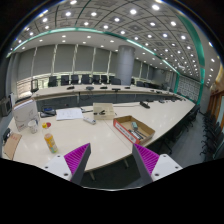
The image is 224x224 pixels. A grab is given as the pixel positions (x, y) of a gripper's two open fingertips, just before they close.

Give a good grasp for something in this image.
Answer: [[41, 132], [49, 125]]

